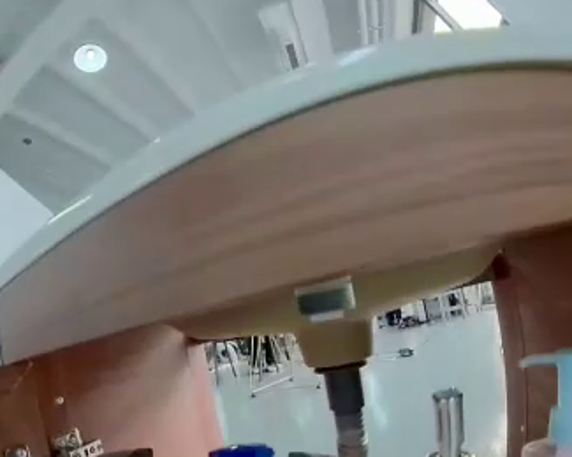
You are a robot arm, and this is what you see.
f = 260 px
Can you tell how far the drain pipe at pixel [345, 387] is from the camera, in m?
0.22 meters
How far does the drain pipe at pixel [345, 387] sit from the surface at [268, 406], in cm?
121 centimeters
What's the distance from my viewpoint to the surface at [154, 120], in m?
6.30 meters
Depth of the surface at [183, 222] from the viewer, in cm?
12 centimeters
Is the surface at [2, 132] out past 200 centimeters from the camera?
Yes
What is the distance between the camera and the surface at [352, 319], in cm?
22 centimeters
